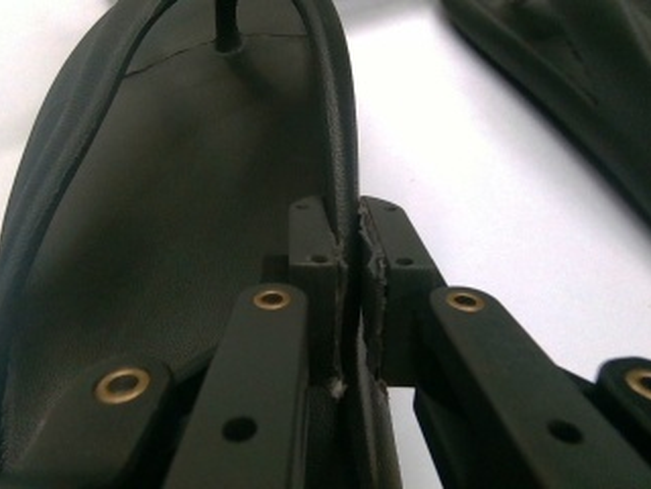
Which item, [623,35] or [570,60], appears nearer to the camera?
[623,35]

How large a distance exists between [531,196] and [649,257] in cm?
5.7

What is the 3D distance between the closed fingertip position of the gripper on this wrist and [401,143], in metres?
0.138

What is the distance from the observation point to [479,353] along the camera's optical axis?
64mm

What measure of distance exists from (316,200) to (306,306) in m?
0.044

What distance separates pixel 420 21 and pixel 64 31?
0.223 meters

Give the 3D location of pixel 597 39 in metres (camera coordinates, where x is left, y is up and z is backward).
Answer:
(-0.125, 0.094, -0.205)

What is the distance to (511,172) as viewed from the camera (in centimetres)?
22.5

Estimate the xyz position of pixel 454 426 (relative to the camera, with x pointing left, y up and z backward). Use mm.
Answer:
(-20, -29, -70)

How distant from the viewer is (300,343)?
66 millimetres

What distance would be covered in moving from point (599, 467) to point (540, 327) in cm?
15.0

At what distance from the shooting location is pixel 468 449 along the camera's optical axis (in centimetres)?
6.6

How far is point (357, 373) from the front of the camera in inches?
3.76

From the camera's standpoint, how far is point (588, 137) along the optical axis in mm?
222

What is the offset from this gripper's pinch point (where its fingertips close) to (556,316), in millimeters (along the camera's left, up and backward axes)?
(-95, -35, -79)

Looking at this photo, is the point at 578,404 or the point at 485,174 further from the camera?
the point at 485,174

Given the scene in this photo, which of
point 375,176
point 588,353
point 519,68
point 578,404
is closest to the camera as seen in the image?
point 578,404

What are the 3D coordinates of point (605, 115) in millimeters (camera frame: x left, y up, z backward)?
(-133, 62, -212)

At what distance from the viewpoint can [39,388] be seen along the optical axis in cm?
11.9

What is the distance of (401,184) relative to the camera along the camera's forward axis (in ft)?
0.715

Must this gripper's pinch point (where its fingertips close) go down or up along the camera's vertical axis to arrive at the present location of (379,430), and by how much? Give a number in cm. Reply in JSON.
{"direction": "down", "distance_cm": 4.4}

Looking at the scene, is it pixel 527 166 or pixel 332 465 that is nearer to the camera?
pixel 332 465

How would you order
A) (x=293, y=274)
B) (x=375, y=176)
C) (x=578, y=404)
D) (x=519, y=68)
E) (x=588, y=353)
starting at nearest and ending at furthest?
(x=578, y=404), (x=293, y=274), (x=588, y=353), (x=375, y=176), (x=519, y=68)

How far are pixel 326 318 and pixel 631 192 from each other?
19.5 centimetres

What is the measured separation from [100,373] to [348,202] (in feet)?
0.209

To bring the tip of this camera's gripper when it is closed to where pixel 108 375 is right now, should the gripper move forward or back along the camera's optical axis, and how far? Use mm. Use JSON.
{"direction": "back", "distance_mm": 48}

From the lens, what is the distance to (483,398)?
0.189 ft
